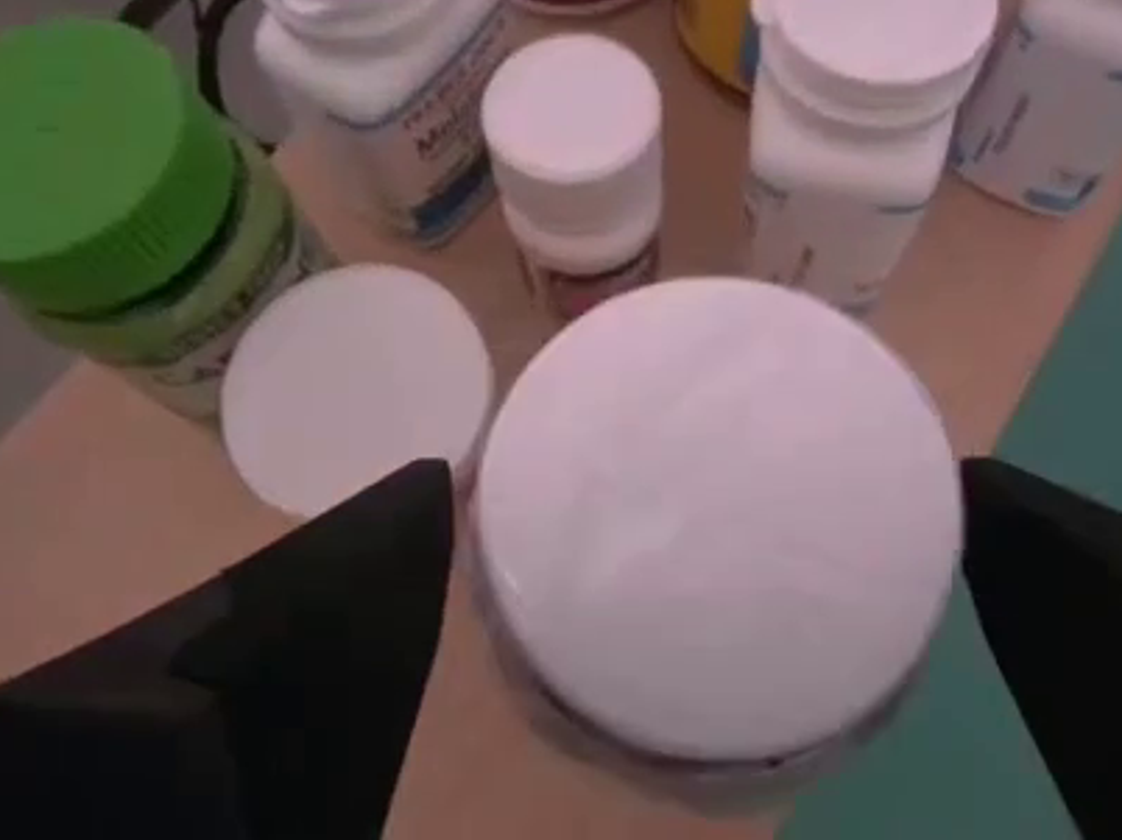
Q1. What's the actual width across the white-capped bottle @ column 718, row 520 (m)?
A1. 0.046

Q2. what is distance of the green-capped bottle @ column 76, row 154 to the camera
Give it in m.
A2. 0.123

